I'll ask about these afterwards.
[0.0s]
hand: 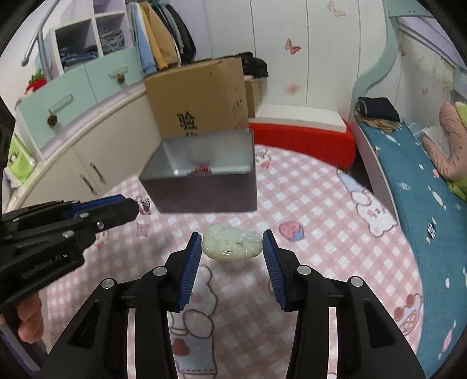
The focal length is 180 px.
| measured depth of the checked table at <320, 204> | 22.4 cm |
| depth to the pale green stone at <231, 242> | 11.9 cm |
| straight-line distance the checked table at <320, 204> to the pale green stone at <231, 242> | 16.3 cm |
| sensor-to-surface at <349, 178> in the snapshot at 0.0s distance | 24.8 cm |
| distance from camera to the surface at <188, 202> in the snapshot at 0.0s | 22.8 cm |
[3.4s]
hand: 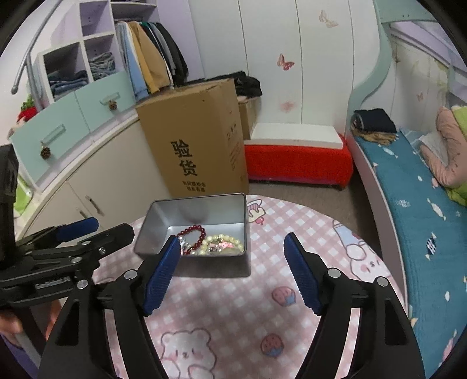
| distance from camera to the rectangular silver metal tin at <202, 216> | 28.3 cm |
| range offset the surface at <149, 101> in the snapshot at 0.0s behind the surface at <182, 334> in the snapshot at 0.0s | 68.6 cm |
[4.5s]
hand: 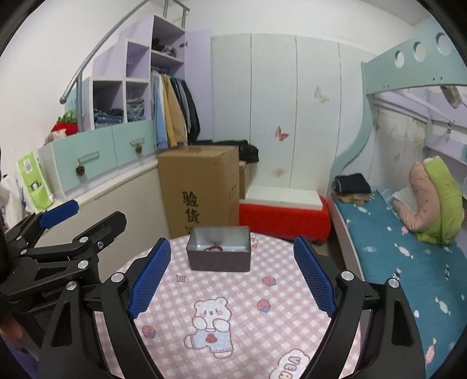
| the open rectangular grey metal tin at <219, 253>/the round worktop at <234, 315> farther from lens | The open rectangular grey metal tin |
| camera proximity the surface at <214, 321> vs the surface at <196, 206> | The surface at <214, 321> |
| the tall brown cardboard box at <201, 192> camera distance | 107.1 cm |
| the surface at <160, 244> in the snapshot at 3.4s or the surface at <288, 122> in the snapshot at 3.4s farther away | The surface at <288, 122> in the snapshot at 3.4s |
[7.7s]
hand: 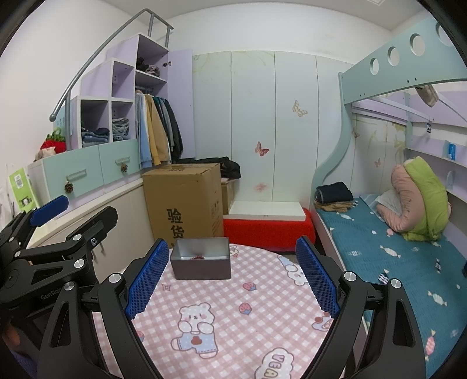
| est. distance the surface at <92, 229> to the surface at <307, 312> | 39.3 cm |
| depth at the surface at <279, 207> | 161.2 cm |
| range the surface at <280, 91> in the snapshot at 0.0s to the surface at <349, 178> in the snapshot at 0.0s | 129.9 cm |
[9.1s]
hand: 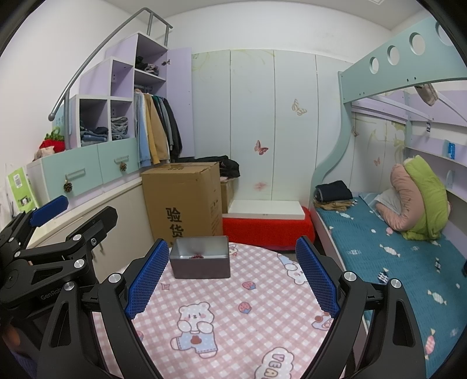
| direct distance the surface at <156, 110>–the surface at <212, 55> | 79.7 cm |
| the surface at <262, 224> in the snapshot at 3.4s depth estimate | 28.5 cm |
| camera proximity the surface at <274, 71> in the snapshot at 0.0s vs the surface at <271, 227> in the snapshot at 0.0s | The surface at <271, 227> in the snapshot at 0.0s |
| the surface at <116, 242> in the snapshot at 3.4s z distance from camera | 11.4 cm |
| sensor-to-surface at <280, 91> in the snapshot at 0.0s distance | 124.9 cm |
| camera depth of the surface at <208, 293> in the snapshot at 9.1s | 36.6 cm |
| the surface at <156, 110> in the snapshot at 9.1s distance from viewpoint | 126.2 cm |
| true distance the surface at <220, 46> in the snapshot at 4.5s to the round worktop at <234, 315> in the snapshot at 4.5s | 189.4 cm |
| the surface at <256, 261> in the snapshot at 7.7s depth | 47.2 cm |
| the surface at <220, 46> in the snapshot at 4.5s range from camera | 126.7 cm |
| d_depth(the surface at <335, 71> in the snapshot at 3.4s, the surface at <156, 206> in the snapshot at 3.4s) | 65.2 cm |
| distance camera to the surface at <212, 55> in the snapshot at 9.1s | 135.8 cm |
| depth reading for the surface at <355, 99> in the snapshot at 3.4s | 98.0 cm |
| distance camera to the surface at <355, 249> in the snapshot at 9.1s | 85.2 cm |
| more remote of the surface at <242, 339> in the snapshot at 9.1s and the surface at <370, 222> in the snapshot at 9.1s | The surface at <370, 222> in the snapshot at 9.1s |
